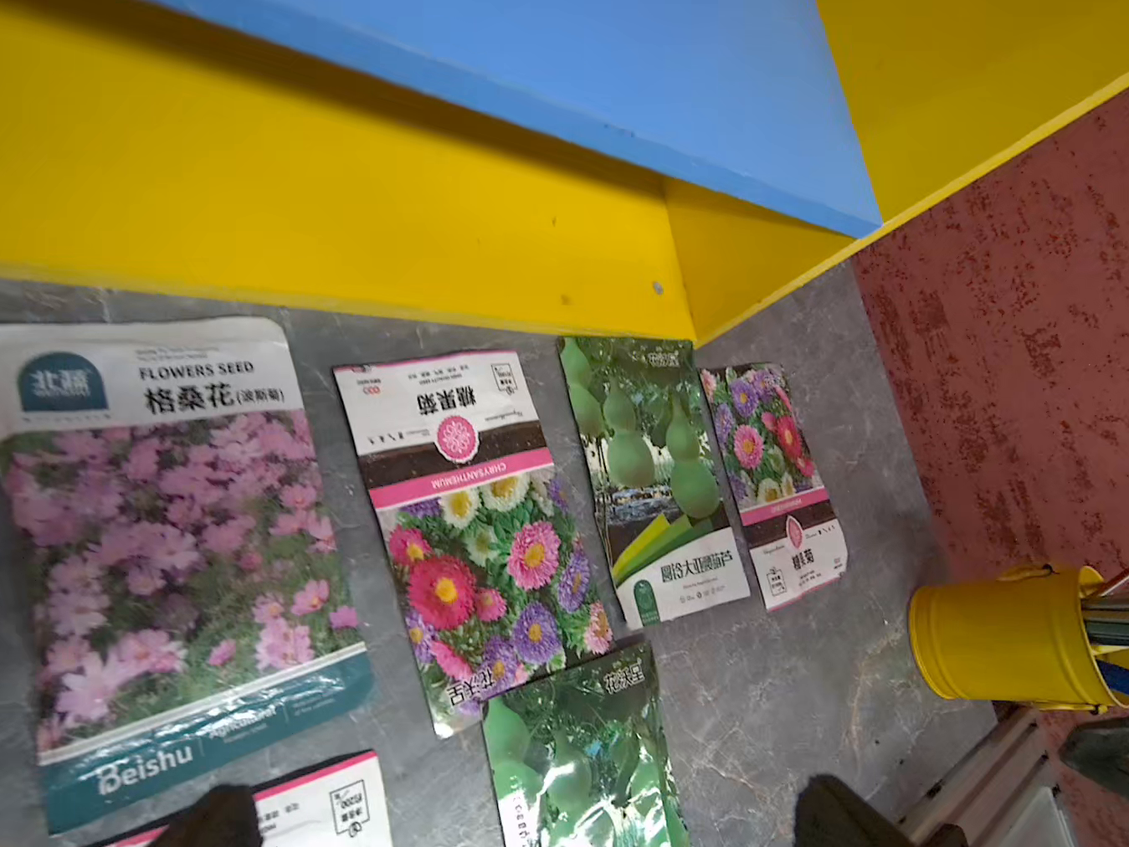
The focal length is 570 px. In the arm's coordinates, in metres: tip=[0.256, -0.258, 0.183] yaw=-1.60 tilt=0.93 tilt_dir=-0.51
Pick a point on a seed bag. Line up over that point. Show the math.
Seed bag: pixel (198, 644)
Where the gripper would land: (309, 737)
Gap right in the picture ≈ -0.046 m
Gap up in the picture ≈ 0.034 m
Picture right, in the arm's axes = (cos(yaw), sin(yaw)) = (cos(-1.60), sin(-1.60)) = (-0.029, -1.000)
Picture up, in the arm's axes = (-sin(yaw), cos(yaw)) = (1.000, -0.029)
Move = gap right * picture right + gap up * picture up = -0.046 * (-0.029, -1.000) + 0.034 * (1.000, -0.029) = (0.035, 0.045) m
Goal = tip + move = (0.256, -0.258) + (0.035, 0.045) = (0.291, -0.213) m
Length of the move = sqrt(0.035^2 + 0.045^2) = 0.057 m
Lined up before moving (within 0.02 m)? 0.057 >= 0.02, so no
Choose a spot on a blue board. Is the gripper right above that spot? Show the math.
Blue board: pixel (690, 82)
Where the gripper would land: (309, 737)
Gap right in the picture ≈ 0.094 m
Gap up in the picture ≈ 0.241 m
Picture right, in the arm's axes = (cos(yaw), sin(yaw)) = (cos(-1.60), sin(-1.60)) = (-0.029, -1.000)
Picture up, in the arm's axes = (-sin(yaw), cos(yaw)) = (1.000, -0.029)
Move = gap right * picture right + gap up * picture up = 0.094 * (-0.029, -1.000) + 0.241 * (1.000, -0.029) = (0.238, -0.101) m
Goal = tip + move = (0.256, -0.258) + (0.238, -0.101) = (0.494, -0.359) m
Length of the move = sqrt(0.238^2 + (-0.101)^2) = 0.259 m
Lined up (within 0.02 m)? 0.259 >= 0.02, so no
